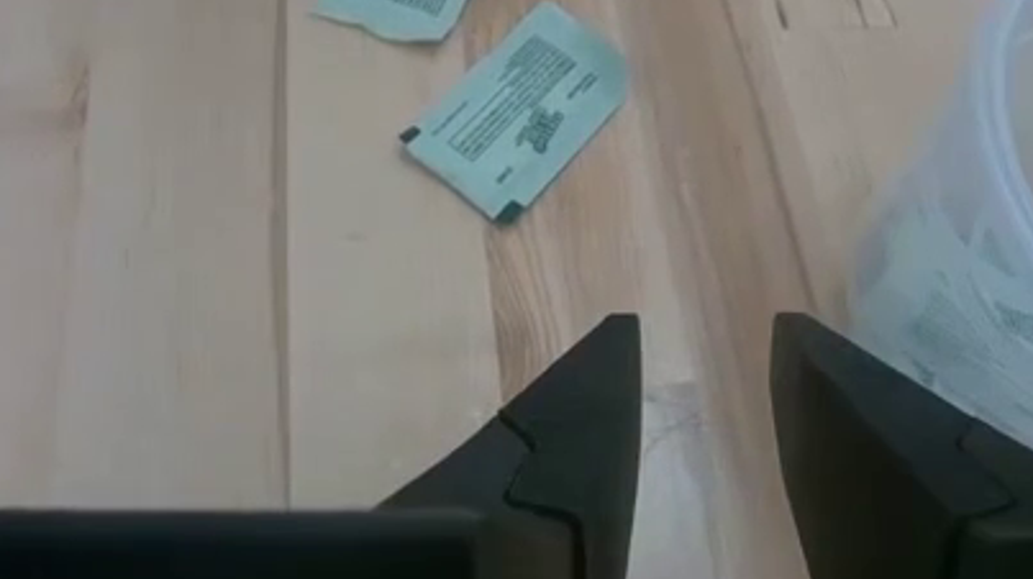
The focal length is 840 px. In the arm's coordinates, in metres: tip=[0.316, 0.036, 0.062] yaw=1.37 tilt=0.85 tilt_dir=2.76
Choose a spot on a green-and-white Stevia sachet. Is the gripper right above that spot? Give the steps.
Green-and-white Stevia sachet: at (537, 96)
Spot straight below the gripper: (604, 456)
Gap right in the image ≈ -0.021 m
Gap up in the image ≈ 0.091 m
Image right, in the arm's axes = (cos(yaw), sin(yaw)) = (cos(1.37), sin(1.37)) = (0.199, 0.980)
Image up, in the arm's axes = (-sin(yaw), cos(yaw)) = (-0.980, 0.199)
Move = gap right * image right + gap up * image up = -0.021 * (0.199, 0.980) + 0.091 * (-0.980, 0.199) = (-0.093, -0.002) m
Goal = tip + move = (0.316, 0.036) + (-0.093, -0.002) = (0.223, 0.034) m
Length of the move = sqrt((-0.093)^2 + (-0.002)^2) = 0.093 m
Lined up (within 0.02 m)? 0.093 >= 0.02, so no
